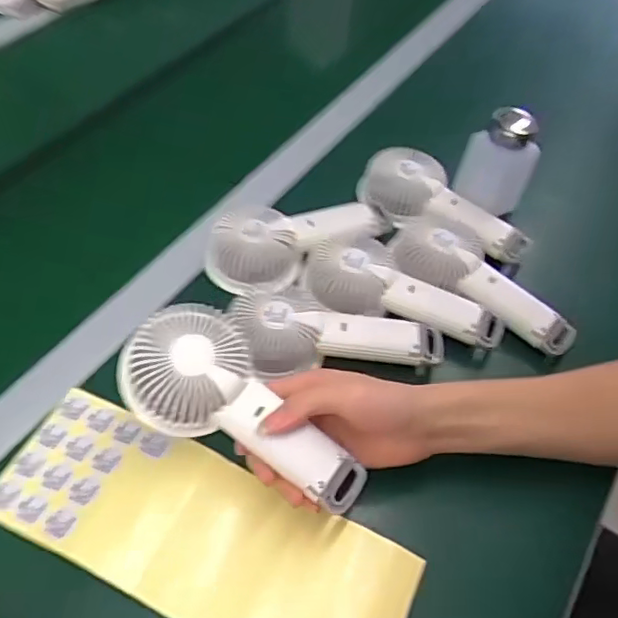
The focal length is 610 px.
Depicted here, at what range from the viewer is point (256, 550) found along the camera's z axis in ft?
1.391

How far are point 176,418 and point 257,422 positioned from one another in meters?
0.054

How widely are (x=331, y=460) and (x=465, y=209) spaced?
327 millimetres

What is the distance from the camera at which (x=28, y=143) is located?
85.3 cm

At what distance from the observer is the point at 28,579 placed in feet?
1.307

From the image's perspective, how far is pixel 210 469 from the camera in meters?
0.454

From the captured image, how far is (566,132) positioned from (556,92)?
108mm

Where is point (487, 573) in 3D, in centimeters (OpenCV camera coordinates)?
(13.4, 19.9, 45.7)

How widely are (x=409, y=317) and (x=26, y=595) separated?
354mm

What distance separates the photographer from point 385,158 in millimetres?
626

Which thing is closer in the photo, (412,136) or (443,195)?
(443,195)

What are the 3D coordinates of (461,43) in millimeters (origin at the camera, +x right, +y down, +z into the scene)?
(225, -391, 896)

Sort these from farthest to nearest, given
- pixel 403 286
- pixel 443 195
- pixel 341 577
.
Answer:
1. pixel 443 195
2. pixel 403 286
3. pixel 341 577

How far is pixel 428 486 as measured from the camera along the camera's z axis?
19.54 inches

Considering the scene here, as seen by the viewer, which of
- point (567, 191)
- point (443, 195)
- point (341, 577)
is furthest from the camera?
point (567, 191)

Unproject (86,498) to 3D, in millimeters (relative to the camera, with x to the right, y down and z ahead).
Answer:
(-158, 134, 431)

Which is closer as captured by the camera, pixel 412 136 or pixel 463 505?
pixel 463 505

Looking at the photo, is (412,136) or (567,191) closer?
(412,136)

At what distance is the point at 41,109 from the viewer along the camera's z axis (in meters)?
0.852

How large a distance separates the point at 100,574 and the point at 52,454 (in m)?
0.102

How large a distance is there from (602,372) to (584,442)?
59 millimetres

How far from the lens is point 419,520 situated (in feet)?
1.576

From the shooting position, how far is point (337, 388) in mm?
407
